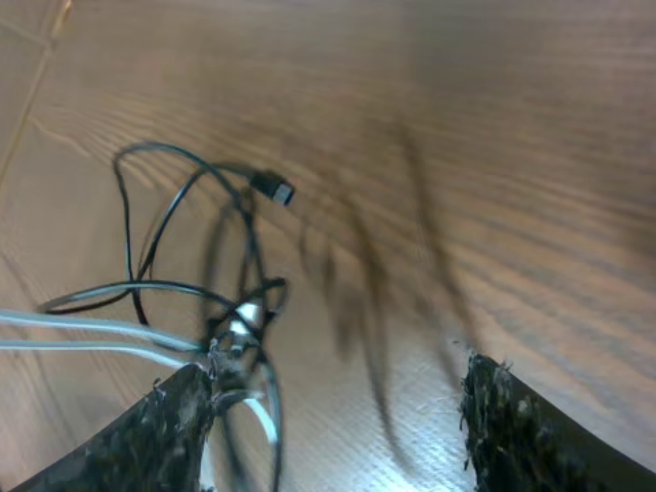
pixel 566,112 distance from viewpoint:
22.3 cm
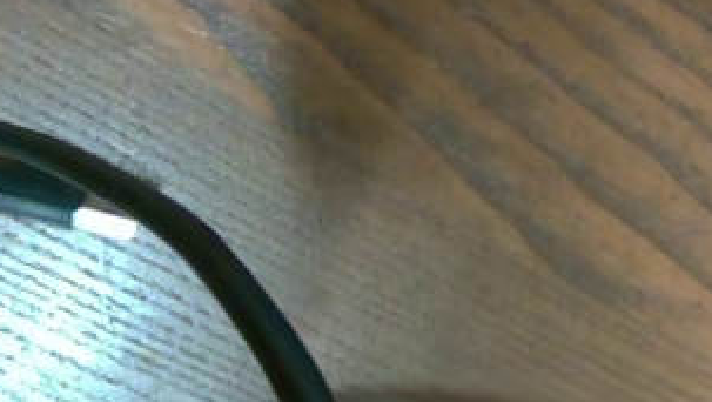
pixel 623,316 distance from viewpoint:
19.6 cm
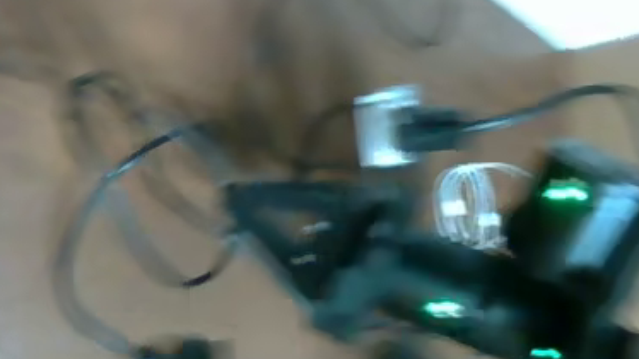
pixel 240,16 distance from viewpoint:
45.6 cm
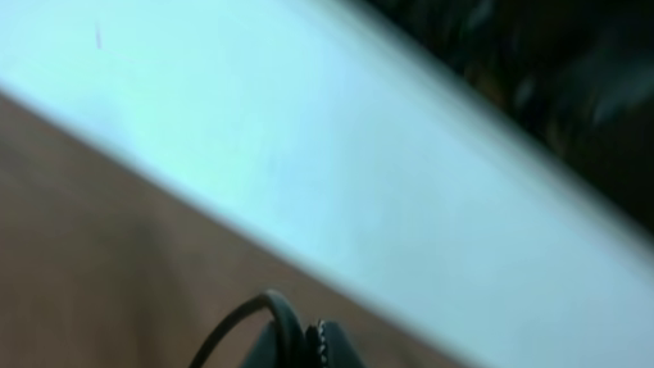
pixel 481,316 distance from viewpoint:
76.6 cm
